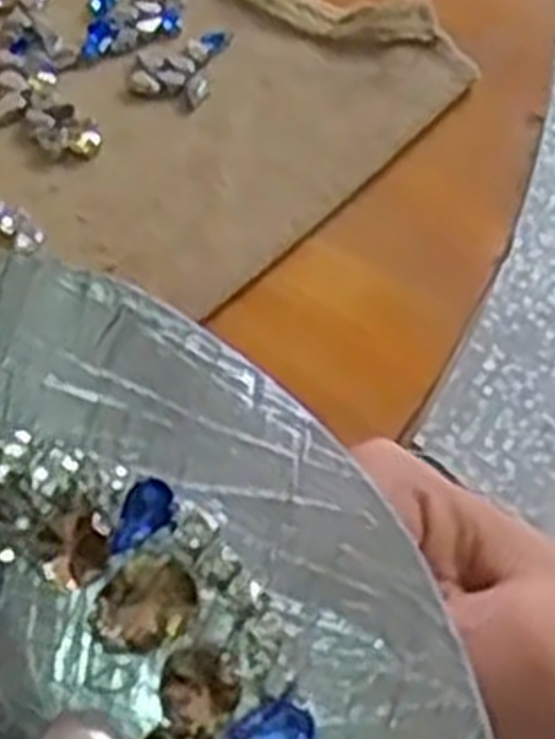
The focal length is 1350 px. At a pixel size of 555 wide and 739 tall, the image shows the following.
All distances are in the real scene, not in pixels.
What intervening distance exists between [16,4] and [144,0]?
4.8 centimetres

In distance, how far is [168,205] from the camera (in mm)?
443

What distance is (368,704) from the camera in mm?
196

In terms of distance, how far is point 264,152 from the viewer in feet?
1.50

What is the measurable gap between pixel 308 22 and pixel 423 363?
0.489 feet

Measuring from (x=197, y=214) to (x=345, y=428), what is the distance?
0.294ft

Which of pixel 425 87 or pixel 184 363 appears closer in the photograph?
pixel 184 363

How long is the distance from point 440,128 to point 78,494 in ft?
1.02

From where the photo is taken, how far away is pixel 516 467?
124.6 cm

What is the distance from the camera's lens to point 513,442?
4.138 feet

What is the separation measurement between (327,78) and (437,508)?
25.9 cm

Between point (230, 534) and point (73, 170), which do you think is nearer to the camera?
point (230, 534)

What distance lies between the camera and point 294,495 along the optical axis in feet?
0.68

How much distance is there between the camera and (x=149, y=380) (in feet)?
0.69

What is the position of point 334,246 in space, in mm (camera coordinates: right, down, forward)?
(19, -40, 443)

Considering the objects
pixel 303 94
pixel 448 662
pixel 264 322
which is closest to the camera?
pixel 448 662

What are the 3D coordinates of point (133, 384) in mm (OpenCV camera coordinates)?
(-22, 2, 208)

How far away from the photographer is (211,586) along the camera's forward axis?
7.79 inches

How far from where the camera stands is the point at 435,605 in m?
0.20

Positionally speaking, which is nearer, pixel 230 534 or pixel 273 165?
pixel 230 534

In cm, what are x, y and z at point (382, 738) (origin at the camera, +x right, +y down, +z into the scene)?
(1.5, 5.2, 19.5)

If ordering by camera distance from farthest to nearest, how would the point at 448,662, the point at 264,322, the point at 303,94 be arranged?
the point at 303,94 > the point at 264,322 > the point at 448,662
